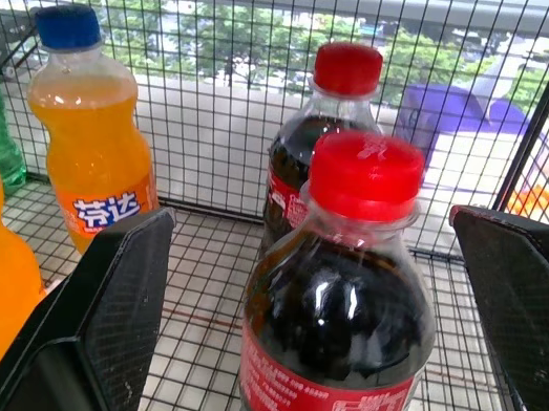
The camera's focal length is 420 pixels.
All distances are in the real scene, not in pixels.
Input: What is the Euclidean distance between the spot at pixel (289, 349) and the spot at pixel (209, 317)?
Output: 19.6 centimetres
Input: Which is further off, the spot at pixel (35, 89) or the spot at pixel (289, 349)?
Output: the spot at pixel (35, 89)
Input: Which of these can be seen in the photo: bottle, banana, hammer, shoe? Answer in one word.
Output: Bottle
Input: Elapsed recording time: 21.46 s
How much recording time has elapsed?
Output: 21.46 s
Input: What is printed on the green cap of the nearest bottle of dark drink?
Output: The cap is red, not green
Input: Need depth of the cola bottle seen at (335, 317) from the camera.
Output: 11.1 centimetres
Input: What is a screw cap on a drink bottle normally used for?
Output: Sealing the bottle
